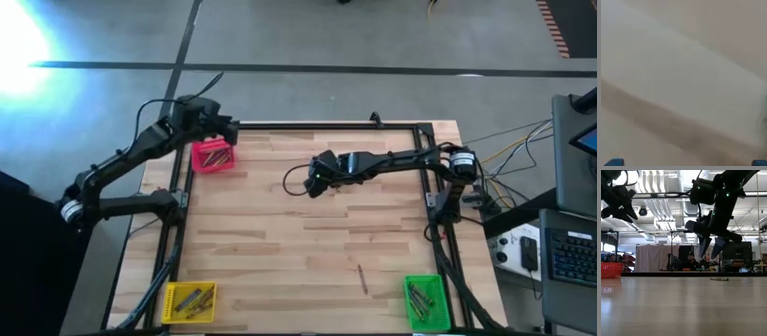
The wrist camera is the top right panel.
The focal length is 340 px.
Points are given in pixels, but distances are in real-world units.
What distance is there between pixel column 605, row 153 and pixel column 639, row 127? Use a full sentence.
A string stretched from pixel column 605, row 153 to pixel column 639, row 127 would measure 24 mm.
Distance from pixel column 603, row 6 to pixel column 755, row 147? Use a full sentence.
Measured point to point, pixel column 755, row 147 and pixel column 603, row 6 are 119 mm apart.
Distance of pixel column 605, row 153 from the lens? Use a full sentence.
Relative to the camera, pixel column 605, row 153 sits at a depth of 183 mm.
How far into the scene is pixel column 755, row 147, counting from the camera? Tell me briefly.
The depth of pixel column 755, row 147 is 182 mm.
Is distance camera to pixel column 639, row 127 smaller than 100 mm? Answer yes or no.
No.
